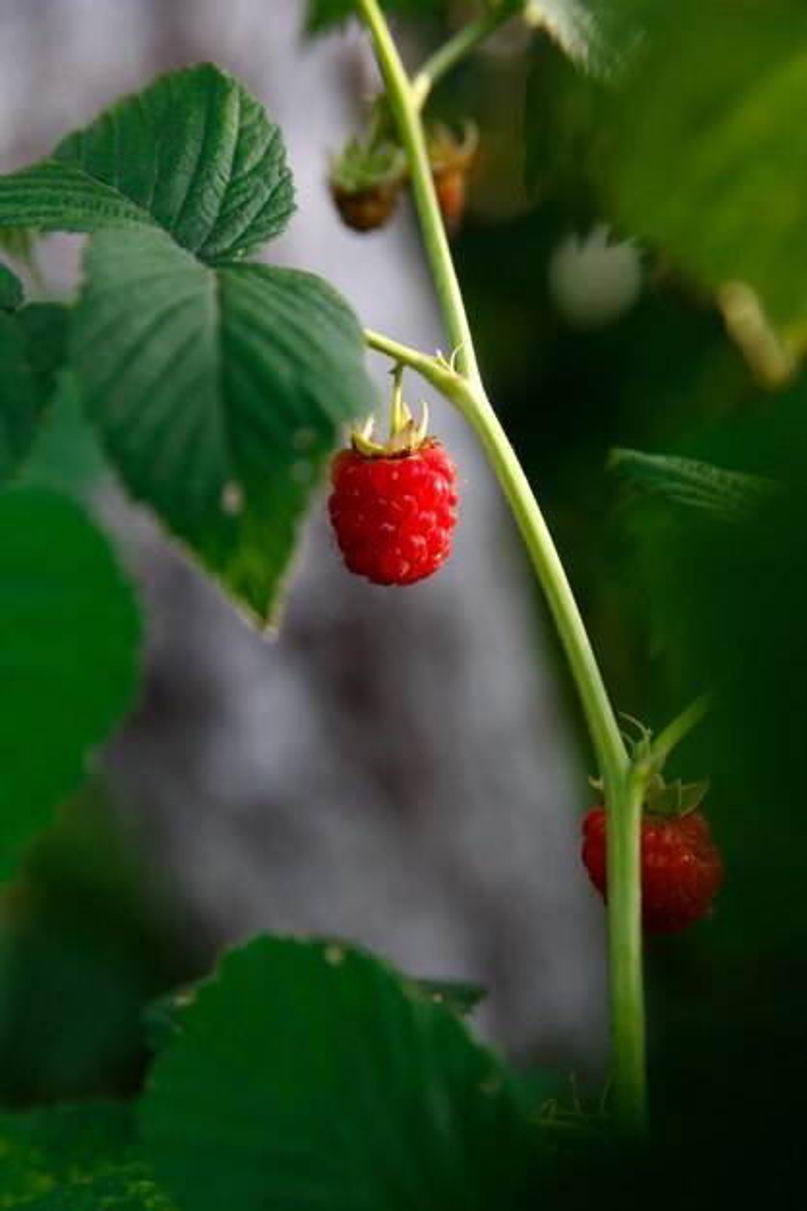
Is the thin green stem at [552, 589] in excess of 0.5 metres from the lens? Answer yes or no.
No
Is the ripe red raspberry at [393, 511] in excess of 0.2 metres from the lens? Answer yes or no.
Yes
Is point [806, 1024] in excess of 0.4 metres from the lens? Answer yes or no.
No
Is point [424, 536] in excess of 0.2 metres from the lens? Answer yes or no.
Yes
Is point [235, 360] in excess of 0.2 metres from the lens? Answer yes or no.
Yes
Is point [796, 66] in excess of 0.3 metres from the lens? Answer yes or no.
No
